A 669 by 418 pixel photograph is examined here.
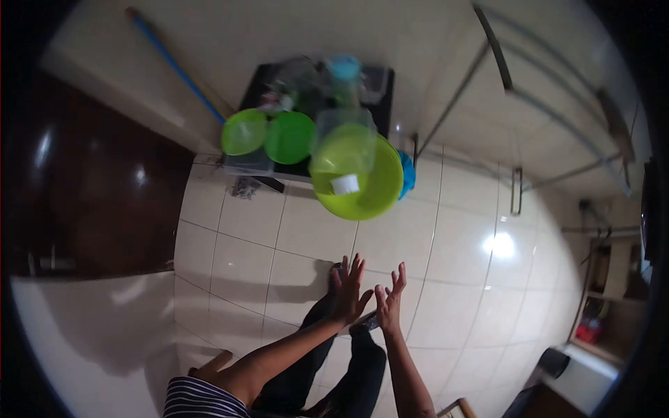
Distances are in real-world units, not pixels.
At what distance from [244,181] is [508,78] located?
1.176 meters

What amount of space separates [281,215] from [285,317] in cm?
57.5

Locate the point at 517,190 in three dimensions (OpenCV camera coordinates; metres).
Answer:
(1.133, -0.131, 0.941)

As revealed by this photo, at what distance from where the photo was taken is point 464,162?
3.304ft

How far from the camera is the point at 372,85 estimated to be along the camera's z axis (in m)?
0.592

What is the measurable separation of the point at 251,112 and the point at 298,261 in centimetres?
76.5

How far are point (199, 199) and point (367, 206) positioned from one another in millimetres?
1154

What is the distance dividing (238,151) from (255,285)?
0.806 m

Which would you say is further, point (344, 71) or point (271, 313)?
point (271, 313)

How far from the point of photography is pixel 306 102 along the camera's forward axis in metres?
0.524

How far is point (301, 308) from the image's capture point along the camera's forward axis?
1070 mm

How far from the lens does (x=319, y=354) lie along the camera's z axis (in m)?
0.501

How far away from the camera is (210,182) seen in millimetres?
1202

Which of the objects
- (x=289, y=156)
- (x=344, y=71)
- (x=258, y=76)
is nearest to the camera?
(x=344, y=71)

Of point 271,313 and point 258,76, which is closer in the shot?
point 258,76

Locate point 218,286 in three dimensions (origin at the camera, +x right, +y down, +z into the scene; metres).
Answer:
(-0.697, 0.458, 1.136)

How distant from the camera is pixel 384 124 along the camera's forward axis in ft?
1.870

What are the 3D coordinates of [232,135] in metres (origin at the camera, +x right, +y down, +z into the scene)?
(-0.307, -0.235, 0.582)

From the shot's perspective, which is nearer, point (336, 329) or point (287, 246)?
point (336, 329)

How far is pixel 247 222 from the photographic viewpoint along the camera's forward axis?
1143 mm

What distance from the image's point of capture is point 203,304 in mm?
1132

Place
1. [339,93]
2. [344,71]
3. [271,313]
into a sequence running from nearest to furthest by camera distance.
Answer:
1. [344,71]
2. [339,93]
3. [271,313]

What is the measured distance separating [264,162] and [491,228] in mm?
1216
